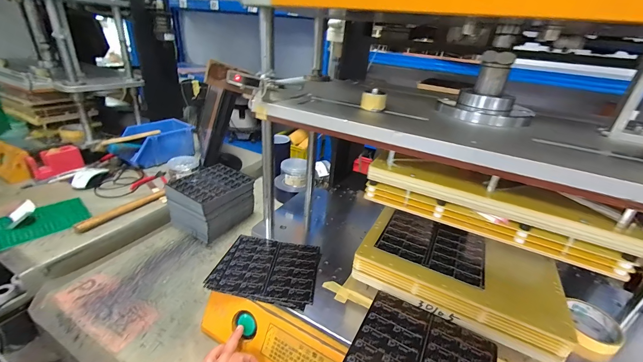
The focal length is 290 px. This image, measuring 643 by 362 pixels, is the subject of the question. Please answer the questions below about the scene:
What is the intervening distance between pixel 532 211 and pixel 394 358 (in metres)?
0.241

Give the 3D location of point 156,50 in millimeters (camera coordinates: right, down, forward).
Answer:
(-533, -419, 920)

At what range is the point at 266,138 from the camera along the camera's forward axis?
551 mm

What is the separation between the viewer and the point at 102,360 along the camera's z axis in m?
0.454

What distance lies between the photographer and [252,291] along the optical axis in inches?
18.70

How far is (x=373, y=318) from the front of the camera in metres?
0.402

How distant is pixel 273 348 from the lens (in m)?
0.437

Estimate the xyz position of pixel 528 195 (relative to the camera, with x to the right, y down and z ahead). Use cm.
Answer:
(24.5, 1.7, 33.9)

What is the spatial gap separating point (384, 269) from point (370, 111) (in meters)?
0.243

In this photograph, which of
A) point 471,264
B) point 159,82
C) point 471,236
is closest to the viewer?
point 471,264

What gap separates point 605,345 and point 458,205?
0.347m

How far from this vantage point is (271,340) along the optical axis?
1.445 ft

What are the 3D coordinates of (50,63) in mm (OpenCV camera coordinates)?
(-821, -355, 864)

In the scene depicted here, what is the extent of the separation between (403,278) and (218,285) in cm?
30.1

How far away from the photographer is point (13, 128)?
78.4 cm

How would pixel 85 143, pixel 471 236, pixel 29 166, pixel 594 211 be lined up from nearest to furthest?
pixel 594 211 → pixel 471 236 → pixel 29 166 → pixel 85 143

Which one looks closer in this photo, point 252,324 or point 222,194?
point 252,324

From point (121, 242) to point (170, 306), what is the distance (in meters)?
0.275

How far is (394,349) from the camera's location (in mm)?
367

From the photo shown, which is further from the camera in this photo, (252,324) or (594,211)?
(252,324)

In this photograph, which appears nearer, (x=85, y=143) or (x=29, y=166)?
(x=29, y=166)

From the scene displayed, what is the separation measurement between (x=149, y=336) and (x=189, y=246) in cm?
21.8

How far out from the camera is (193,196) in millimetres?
641
